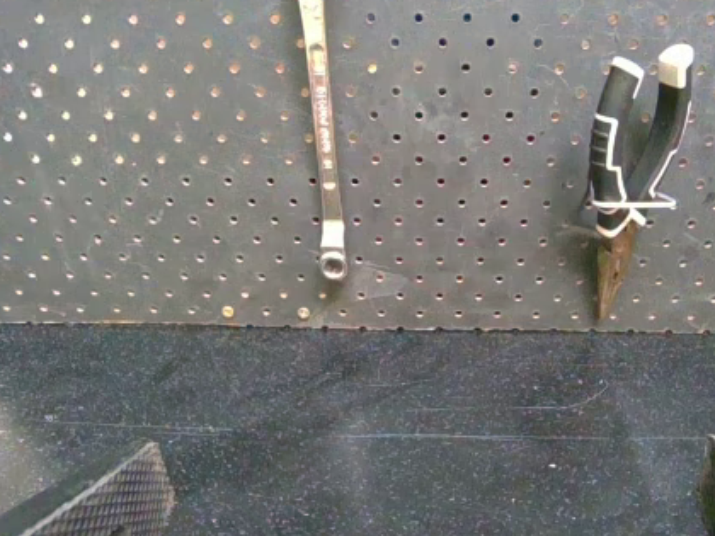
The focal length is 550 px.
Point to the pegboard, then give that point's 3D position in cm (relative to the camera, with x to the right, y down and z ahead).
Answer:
(91,165), at (-16.2, -6.3, 35.6)

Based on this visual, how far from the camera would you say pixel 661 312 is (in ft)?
1.132

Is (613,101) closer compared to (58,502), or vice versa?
(58,502)

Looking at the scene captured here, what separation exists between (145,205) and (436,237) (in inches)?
7.25

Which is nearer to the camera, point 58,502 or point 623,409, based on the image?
point 58,502

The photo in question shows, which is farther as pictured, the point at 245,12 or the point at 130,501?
the point at 245,12

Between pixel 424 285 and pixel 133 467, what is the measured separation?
0.280m

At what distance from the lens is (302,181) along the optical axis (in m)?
0.342

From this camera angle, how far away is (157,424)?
31.9 cm

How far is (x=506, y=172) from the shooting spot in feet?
1.055

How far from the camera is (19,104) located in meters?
0.345

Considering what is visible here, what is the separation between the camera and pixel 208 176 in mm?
349

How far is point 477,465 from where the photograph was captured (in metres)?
0.275

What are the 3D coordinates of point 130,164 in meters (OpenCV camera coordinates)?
(-0.137, -0.063, 0.352)

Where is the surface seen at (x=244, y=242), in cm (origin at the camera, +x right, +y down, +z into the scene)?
(-7.1, -1.6, 36.5)

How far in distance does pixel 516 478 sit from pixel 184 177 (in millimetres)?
258

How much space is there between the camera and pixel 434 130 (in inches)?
12.48

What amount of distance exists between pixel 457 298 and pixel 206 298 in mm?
169
